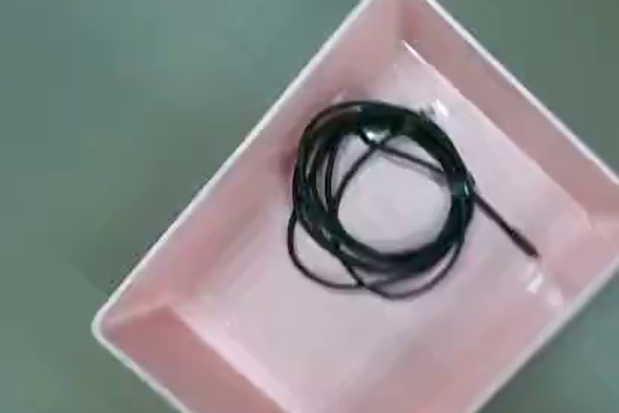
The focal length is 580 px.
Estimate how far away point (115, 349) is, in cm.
40.1
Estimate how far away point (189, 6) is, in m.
0.46
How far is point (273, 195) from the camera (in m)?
0.48
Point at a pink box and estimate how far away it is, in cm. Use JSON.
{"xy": [333, 392], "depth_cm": 50.7}
